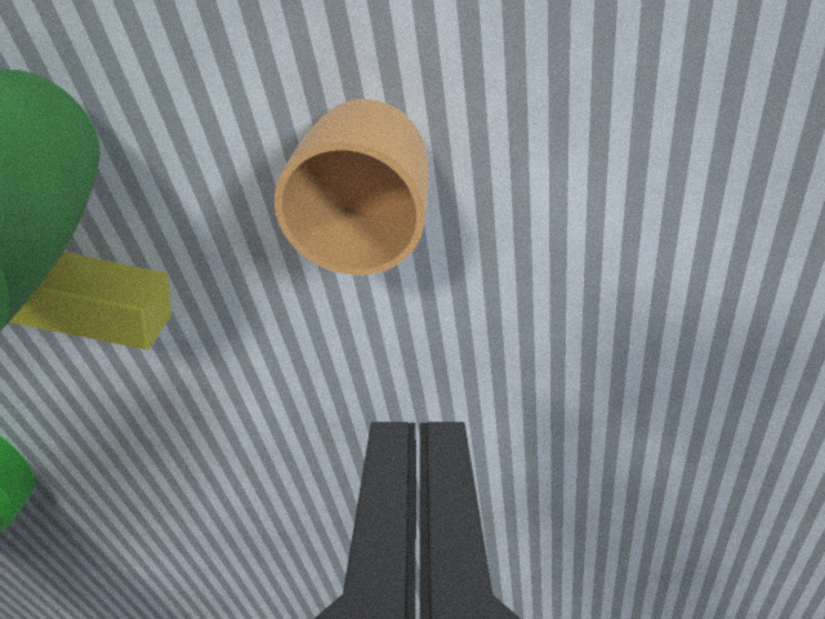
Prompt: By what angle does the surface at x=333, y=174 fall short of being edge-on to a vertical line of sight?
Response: 90 deg

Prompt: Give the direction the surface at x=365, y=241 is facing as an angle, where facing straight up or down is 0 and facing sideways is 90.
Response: 88 deg

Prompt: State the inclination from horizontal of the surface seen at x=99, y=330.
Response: 0 deg

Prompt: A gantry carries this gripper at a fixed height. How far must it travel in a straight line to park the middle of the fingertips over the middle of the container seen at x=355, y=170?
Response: 1.0 inches

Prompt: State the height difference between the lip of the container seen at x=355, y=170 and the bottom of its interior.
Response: 1.1 inches

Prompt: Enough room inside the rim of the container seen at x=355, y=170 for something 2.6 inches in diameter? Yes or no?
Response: No

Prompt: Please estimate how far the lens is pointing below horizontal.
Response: 50 deg

